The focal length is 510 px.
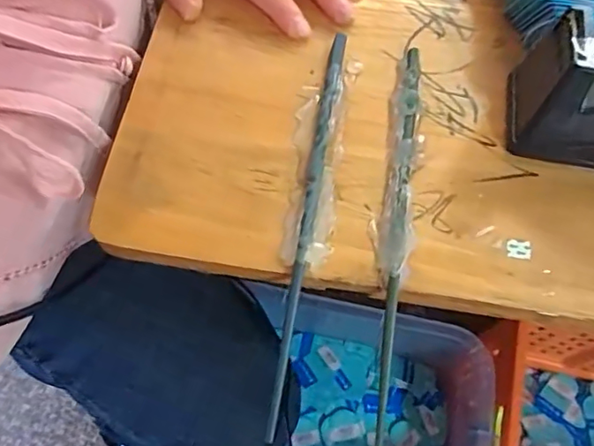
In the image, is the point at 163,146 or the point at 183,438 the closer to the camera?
the point at 163,146

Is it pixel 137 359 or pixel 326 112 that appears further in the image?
pixel 137 359

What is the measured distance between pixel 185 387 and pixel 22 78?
0.333 meters

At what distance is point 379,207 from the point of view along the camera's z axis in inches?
11.10

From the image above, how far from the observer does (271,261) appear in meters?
0.269

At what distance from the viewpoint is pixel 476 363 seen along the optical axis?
815 mm

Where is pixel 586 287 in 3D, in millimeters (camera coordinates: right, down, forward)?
(153, 34, 268)

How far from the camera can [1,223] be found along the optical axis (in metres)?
0.245

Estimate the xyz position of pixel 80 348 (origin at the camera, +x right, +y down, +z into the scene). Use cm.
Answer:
(-19.9, 11.5, 47.1)

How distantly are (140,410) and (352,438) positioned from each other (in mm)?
373

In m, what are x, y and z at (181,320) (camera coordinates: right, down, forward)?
(-0.117, 0.099, 0.519)

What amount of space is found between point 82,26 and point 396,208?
188mm

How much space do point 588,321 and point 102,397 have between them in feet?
1.354

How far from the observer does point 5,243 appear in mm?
252

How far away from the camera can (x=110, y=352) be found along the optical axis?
0.477 m

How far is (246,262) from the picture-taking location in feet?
0.880

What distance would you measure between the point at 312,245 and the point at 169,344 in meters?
0.289

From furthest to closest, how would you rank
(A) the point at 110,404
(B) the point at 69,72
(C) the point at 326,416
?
1. (C) the point at 326,416
2. (A) the point at 110,404
3. (B) the point at 69,72

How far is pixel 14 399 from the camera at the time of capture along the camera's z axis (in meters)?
0.926

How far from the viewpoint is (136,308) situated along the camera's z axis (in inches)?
19.93

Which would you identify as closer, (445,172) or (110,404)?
(445,172)

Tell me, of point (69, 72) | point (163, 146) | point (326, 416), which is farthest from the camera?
point (326, 416)

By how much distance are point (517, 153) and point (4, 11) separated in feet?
0.883
